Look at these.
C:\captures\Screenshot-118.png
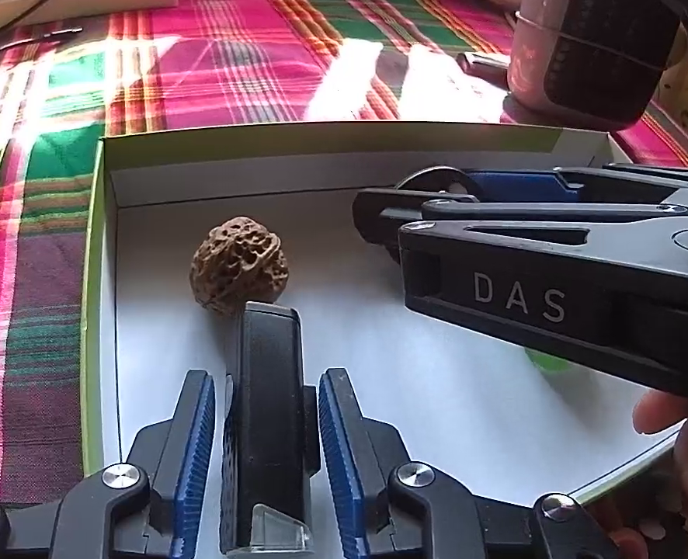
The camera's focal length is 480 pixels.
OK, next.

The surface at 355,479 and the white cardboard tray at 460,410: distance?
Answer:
7.8 cm.
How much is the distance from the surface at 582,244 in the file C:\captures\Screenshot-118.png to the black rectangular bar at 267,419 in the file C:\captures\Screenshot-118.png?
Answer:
7.8 cm.
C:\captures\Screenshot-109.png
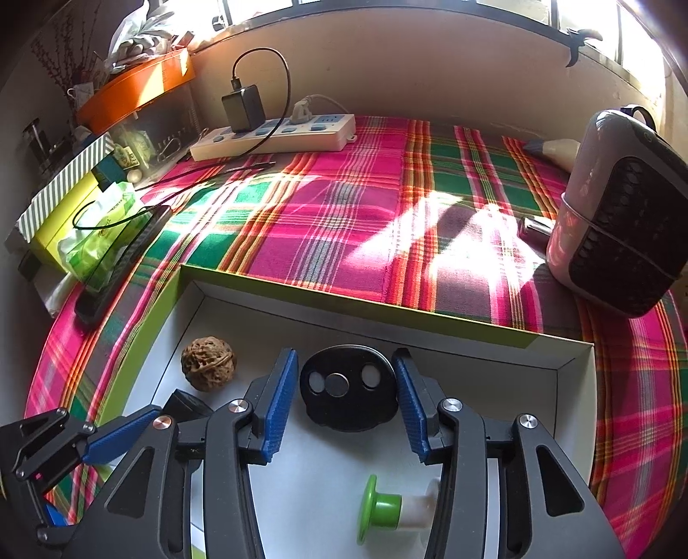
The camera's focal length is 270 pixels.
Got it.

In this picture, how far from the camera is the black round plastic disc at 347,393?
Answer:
10.8 cm.
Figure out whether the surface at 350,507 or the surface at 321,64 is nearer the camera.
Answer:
The surface at 350,507.
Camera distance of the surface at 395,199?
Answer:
21.4 cm.
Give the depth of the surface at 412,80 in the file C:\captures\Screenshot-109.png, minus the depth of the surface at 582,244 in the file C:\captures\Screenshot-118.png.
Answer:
22.3 cm.
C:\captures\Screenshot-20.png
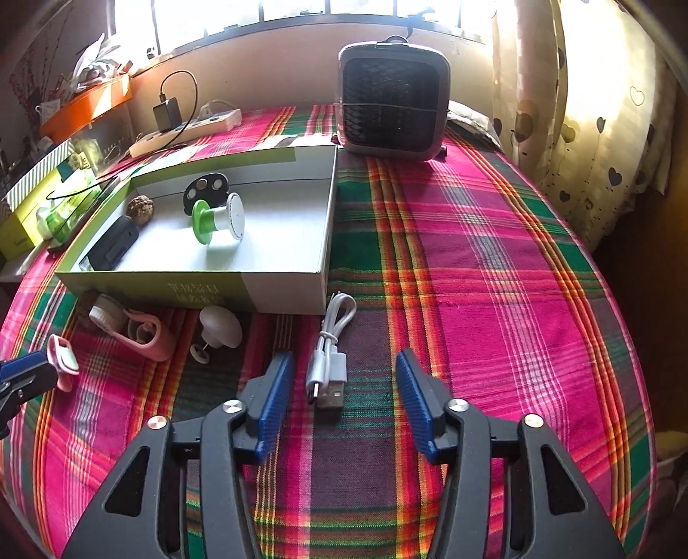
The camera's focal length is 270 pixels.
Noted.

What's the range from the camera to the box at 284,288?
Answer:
12.4 cm.
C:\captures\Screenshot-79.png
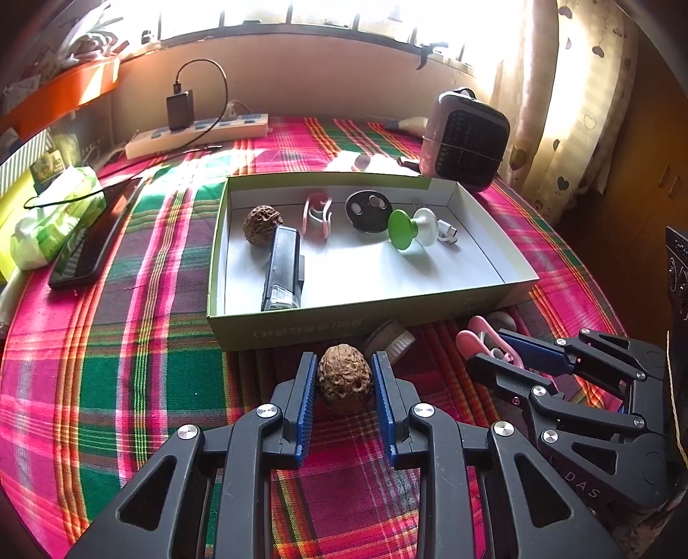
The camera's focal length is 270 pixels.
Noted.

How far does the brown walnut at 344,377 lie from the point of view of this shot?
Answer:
10.0 cm.
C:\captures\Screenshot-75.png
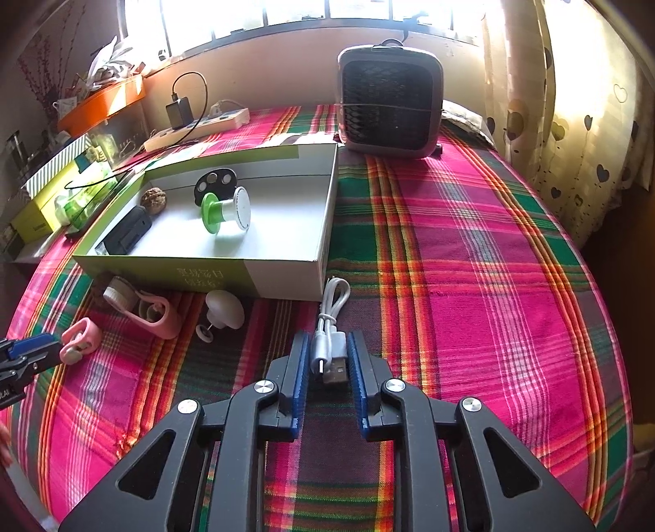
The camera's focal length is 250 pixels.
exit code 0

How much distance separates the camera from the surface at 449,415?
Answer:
6.4 cm.
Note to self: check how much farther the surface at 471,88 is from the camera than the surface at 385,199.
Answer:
18.1 cm.
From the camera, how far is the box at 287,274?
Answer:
12.8 cm.
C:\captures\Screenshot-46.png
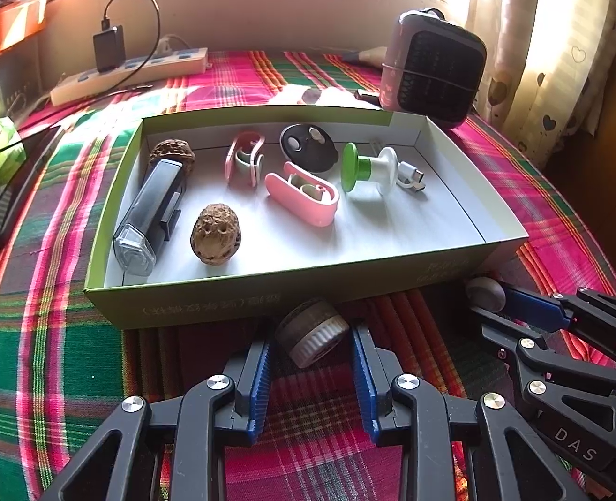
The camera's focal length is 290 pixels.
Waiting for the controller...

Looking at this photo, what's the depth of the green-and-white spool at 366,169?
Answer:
17.7 cm.
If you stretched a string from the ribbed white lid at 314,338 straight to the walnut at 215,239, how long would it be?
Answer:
6.1 cm.
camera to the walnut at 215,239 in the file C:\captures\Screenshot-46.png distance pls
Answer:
12.4 cm.
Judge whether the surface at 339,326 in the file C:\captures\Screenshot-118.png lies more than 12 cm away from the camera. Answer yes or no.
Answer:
Yes.
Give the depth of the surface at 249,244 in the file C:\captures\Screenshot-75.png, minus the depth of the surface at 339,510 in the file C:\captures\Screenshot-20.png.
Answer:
9.8 cm.
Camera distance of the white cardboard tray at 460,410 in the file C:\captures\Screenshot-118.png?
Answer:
15.0 cm.
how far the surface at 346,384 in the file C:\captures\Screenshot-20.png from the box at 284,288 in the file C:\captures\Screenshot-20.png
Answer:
5.5 cm.
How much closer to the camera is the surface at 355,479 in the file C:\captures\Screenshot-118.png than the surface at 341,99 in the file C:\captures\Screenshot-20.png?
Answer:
13.8 cm.
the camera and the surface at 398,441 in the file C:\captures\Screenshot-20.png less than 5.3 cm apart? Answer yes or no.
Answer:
No.
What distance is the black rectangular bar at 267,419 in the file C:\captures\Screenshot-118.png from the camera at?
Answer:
10.8 cm.
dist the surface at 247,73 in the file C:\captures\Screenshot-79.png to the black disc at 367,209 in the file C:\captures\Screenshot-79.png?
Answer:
45.5 cm.
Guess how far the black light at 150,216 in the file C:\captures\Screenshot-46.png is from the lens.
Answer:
12.4 cm.
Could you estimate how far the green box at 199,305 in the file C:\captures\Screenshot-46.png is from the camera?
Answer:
10.9 cm.
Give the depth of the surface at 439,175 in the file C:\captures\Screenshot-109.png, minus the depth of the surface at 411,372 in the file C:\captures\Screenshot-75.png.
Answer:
11.9 cm.
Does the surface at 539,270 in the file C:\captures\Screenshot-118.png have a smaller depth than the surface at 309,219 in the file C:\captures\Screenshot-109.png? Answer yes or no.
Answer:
Yes.
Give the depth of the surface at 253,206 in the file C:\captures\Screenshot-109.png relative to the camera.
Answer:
23.1 cm.
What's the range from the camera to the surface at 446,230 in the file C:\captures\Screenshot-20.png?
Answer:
18.8 cm.
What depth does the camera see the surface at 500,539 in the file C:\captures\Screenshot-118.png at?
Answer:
7.0 cm.
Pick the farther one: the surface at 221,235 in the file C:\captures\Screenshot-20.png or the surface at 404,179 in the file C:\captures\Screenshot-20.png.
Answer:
The surface at 404,179 in the file C:\captures\Screenshot-20.png.
